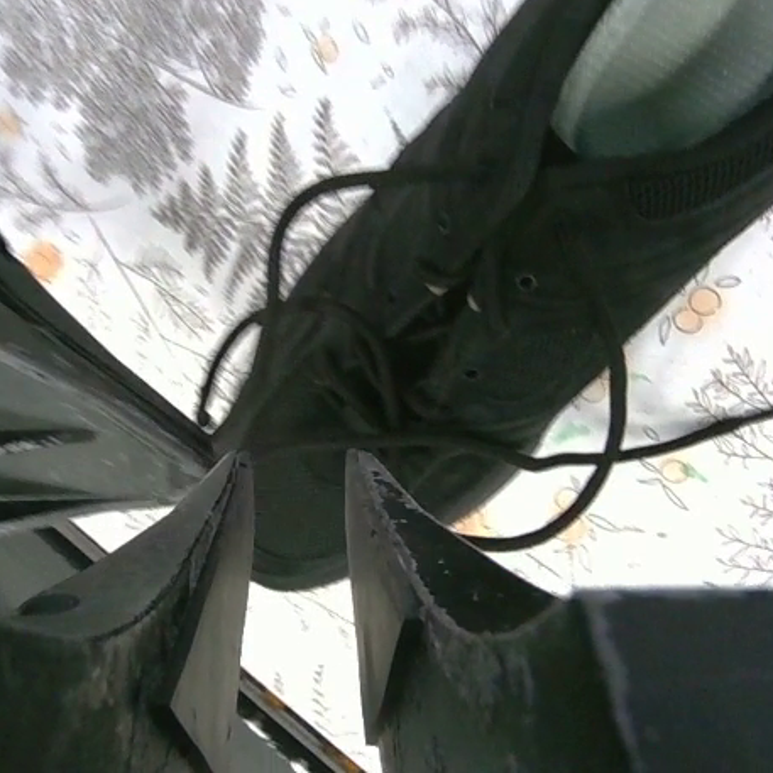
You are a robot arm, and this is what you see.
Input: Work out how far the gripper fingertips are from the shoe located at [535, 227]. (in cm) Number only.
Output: 7.4
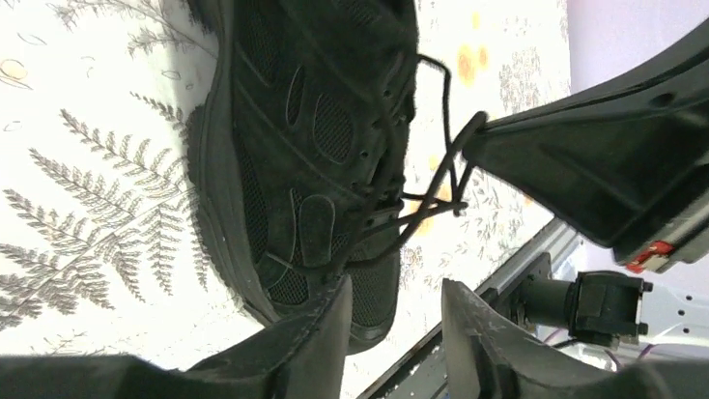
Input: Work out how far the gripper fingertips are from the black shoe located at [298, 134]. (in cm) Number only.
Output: 8.6
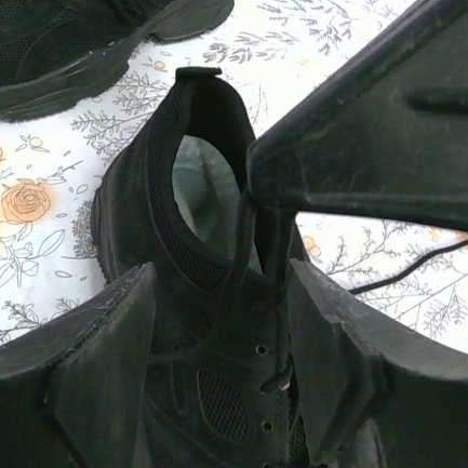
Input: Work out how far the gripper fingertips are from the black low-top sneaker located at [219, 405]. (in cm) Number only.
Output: 6.2
